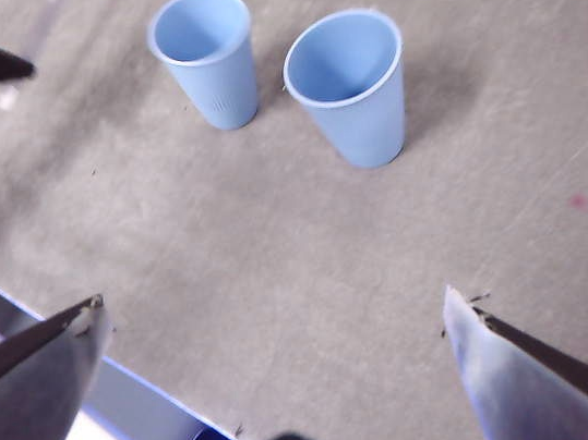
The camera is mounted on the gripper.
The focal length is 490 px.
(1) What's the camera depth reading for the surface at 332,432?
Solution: 0.341m.
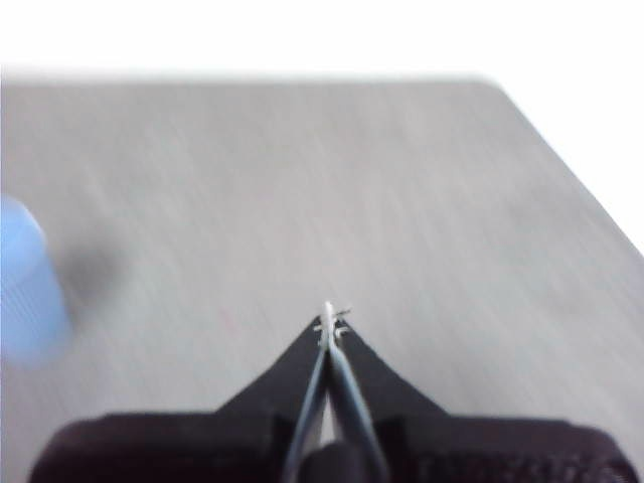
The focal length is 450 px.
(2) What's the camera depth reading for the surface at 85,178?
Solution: 0.561m.
